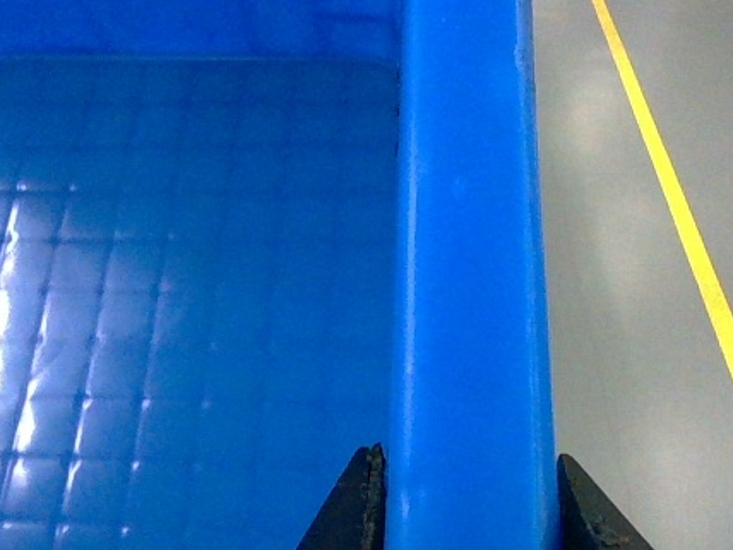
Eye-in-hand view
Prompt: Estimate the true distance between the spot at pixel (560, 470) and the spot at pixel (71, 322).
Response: 0.21 m.

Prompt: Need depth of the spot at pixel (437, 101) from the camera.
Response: 0.09 m.

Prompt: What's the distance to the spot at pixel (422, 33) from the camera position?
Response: 0.09 m.

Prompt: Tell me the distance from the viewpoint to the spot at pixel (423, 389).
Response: 0.07 m.

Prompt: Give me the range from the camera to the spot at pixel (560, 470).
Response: 0.08 m.

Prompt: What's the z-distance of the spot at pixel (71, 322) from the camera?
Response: 0.25 m.

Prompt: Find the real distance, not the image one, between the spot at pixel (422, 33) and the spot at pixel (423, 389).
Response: 0.05 m.

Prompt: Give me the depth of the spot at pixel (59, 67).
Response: 0.30 m.

